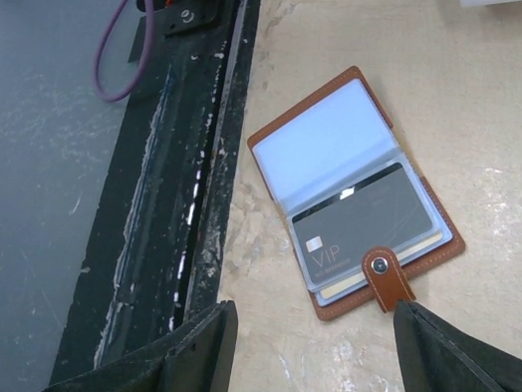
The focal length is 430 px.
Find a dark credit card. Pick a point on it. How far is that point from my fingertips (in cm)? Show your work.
Where the fingertips would meet: at (316, 296), depth ~ 14.8 cm
Dark credit card: at (374, 215), depth ~ 28.3 cm
Ahead = object depth - fingertip depth = 28.3 - 14.8 = 13.5 cm
Right of the fingertips ~ 3.6 cm
Down from the fingertips ~ -2.8 cm
Total distance = sqrt(ahead**2 + right**2 + down**2) = sqrt(13.5**2 + 3.6**2 + (-2.8)**2) = 14.2 cm
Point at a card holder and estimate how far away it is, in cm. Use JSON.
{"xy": [330, 143], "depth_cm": 30.9}
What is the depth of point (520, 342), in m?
0.234
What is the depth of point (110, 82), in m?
0.473
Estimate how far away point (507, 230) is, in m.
0.258
